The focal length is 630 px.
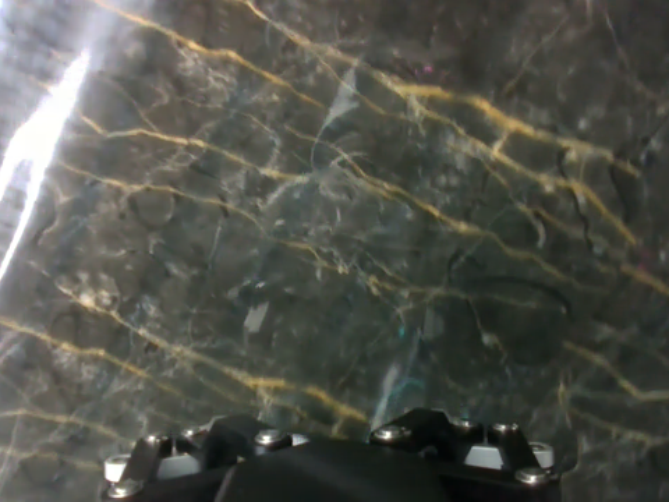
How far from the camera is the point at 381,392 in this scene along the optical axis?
287 mm

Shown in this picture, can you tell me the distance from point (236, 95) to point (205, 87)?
0.013 meters

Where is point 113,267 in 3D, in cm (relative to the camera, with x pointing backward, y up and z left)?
(-27.8, -0.7, 9.7)

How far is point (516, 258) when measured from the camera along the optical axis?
266mm

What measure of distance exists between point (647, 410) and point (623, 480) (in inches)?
1.44

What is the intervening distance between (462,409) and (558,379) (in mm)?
44

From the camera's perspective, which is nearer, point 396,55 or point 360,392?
point 396,55

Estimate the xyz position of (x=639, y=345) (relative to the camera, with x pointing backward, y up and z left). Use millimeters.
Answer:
(-273, -41, -132)

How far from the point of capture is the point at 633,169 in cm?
25.3

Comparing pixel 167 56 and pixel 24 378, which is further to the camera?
pixel 24 378

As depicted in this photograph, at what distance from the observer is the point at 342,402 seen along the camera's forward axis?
0.951ft

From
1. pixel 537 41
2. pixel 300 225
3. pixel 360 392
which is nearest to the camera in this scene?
pixel 537 41

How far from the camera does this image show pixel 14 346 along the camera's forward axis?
29.2cm

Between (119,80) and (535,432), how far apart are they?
0.776 ft

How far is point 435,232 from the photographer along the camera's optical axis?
26.5cm

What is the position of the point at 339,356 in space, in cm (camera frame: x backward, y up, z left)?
(-28.4, -4.7, -0.2)

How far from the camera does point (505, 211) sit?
261 mm

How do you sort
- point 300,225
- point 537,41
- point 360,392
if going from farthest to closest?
point 360,392, point 300,225, point 537,41

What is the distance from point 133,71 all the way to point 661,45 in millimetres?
206

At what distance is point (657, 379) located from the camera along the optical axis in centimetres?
27.7

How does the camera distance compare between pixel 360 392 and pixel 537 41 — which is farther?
pixel 360 392

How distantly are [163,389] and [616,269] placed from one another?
0.681 ft

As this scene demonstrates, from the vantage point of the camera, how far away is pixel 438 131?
0.254m
